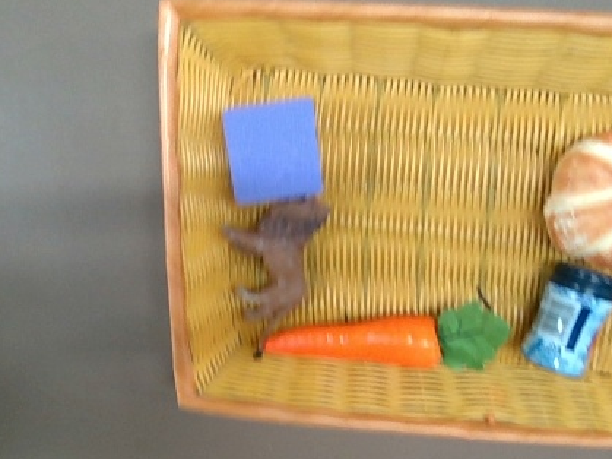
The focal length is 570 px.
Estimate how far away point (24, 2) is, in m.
0.416
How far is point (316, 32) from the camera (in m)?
0.359
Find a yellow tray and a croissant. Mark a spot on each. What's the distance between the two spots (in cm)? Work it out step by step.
Yellow tray: pixel (452, 107), depth ≈ 41.3 cm
Croissant: pixel (595, 217), depth ≈ 38.3 cm
Offset across the image ≈ 12.4 cm
Depth offset = 41.3 - 38.3 = 3.0 cm
Straight-line distance = √(offset across the image² + depth offset²) = √(12.4² + 3.0²) = 12.8 cm
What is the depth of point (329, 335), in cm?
44.8
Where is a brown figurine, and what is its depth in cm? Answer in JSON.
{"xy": [289, 224], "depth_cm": 41.3}
